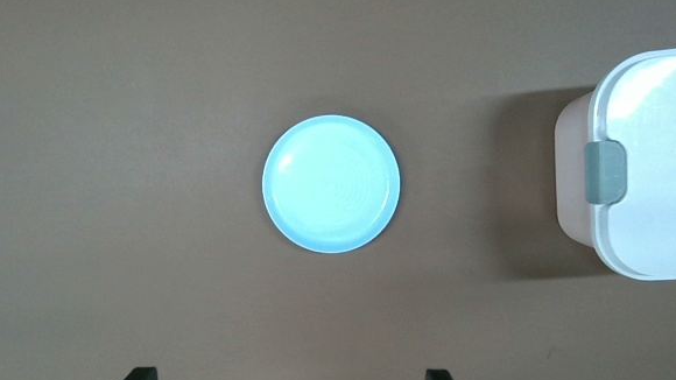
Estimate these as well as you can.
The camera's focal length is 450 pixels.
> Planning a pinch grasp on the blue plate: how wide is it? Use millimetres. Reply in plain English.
The breadth of the blue plate is about 185 mm.
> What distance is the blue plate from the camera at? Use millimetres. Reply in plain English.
From the lens, the blue plate is about 622 mm away.
